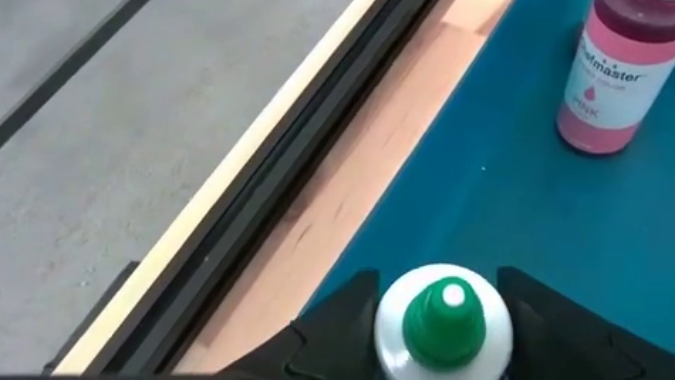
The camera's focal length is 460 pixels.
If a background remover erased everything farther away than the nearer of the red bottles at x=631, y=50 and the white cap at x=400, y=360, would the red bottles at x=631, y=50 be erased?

Yes

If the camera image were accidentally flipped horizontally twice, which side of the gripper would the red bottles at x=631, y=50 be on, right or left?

Right

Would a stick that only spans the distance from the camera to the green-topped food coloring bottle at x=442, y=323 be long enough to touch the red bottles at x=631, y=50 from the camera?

No

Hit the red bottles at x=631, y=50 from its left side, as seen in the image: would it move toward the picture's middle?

No

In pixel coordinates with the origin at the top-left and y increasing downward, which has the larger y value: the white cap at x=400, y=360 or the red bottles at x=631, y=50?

The white cap

